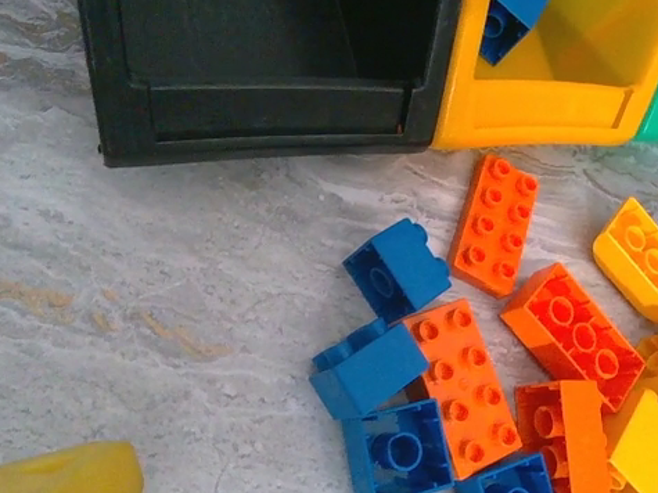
In this image, the closer of the blue lego near (394, 269) and the yellow-orange bin near (527, 96) to the gripper's fingertips is the blue lego.
Of the blue brick near (398, 449) and the black container near (255, 46), the object closer to the gripper's fingertips is the blue brick.
